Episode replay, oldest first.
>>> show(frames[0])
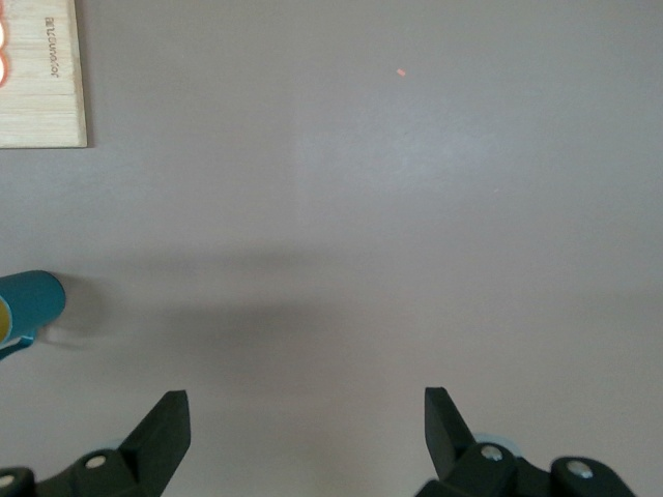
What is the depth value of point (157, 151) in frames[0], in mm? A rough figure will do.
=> 522
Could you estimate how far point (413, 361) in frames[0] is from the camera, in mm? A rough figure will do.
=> 558
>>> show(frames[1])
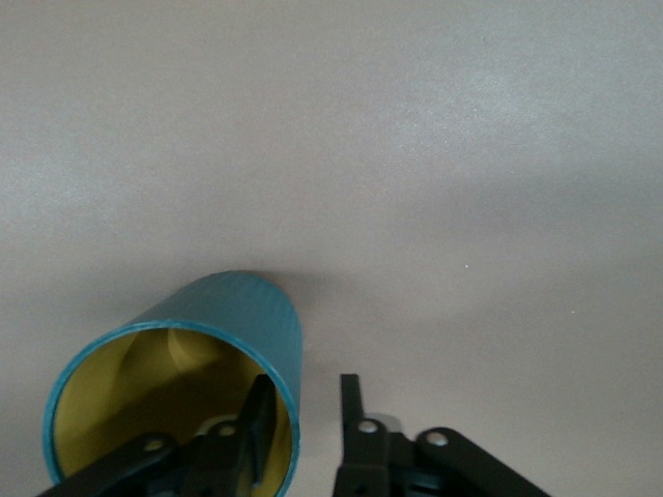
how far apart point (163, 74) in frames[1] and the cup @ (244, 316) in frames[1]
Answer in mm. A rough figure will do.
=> 137
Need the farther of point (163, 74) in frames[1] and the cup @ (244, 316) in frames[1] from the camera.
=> point (163, 74) in frames[1]
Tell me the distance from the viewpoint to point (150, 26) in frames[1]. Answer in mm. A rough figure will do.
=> 195
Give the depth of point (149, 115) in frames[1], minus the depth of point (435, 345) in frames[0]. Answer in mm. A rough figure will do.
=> -353
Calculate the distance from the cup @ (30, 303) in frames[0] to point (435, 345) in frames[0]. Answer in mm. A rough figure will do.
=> 524
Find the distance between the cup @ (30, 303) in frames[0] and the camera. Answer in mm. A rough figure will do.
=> 491
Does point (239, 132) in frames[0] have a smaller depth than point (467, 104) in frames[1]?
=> Nope.
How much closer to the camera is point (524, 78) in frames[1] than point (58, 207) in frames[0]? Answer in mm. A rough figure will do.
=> 330
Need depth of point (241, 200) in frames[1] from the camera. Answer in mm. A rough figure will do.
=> 208
